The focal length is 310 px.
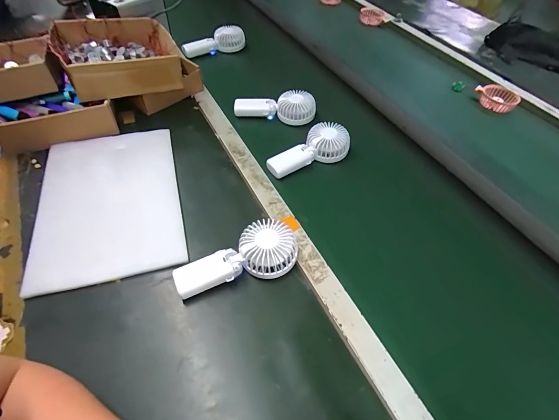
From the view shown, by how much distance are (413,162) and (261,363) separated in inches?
19.90

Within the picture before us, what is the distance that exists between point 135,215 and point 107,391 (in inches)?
14.28

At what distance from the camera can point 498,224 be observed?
0.72 m

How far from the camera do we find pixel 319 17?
120.8 cm

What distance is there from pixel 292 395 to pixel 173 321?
0.592ft

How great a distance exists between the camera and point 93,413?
0.32 meters

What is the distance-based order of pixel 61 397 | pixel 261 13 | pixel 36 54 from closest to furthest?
1. pixel 61 397
2. pixel 36 54
3. pixel 261 13

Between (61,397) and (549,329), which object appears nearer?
(61,397)

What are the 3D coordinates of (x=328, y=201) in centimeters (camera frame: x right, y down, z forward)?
(10.3, -1.7, 65.5)

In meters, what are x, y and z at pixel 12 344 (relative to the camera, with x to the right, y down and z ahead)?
(-0.336, 0.168, 0.395)

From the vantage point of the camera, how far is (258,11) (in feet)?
3.33

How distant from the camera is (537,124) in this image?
75.3 cm

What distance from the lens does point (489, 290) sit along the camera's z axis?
0.70 meters

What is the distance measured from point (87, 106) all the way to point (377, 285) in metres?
0.71

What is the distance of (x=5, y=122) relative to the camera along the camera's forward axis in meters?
0.54

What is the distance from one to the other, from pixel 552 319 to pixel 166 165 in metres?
0.85

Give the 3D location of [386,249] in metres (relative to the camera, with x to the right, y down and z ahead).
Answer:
(0.244, 0.090, 0.721)

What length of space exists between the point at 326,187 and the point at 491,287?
17.16 inches

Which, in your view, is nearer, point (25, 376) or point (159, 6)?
point (25, 376)

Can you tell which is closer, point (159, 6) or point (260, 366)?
point (260, 366)

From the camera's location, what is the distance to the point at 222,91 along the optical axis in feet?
3.62

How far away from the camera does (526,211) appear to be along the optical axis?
0.71m

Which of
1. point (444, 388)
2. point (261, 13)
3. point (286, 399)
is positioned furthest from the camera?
point (261, 13)
